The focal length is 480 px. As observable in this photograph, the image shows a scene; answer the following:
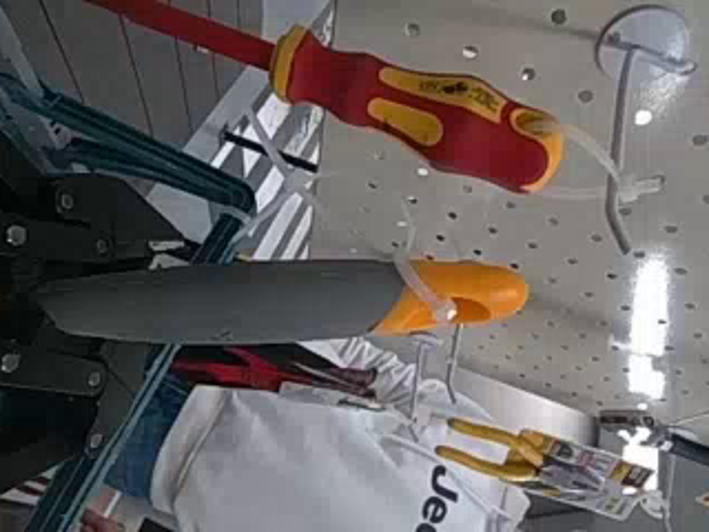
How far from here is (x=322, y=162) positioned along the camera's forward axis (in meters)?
0.326

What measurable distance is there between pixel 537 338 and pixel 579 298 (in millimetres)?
80

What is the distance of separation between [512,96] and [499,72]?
15 millimetres

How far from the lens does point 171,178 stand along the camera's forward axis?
9.76 inches

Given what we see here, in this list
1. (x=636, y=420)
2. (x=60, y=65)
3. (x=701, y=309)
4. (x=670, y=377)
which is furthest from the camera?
(x=60, y=65)

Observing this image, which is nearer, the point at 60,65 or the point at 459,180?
the point at 459,180

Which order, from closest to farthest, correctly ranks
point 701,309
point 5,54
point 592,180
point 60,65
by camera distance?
1. point 5,54
2. point 592,180
3. point 701,309
4. point 60,65

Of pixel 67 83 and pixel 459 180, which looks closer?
pixel 459 180

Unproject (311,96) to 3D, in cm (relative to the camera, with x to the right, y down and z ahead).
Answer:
(-1.5, -5.8, 16.7)

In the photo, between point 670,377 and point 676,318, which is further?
point 670,377

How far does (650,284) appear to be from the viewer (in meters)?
0.310

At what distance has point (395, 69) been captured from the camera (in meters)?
0.157

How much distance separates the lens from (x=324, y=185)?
344 millimetres

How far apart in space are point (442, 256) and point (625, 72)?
0.648ft

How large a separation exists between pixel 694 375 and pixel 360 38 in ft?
1.234

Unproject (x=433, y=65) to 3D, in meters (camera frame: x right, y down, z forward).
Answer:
(0.039, -0.100, 0.237)

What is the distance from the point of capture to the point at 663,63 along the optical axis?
0.196m

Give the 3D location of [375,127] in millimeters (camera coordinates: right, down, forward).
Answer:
(7, -47, 163)

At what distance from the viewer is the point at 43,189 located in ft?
0.343

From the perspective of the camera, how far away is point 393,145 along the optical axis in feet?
0.953

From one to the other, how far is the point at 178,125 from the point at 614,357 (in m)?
0.618

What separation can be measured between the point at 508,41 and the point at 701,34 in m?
0.075

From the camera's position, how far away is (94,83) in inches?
19.78
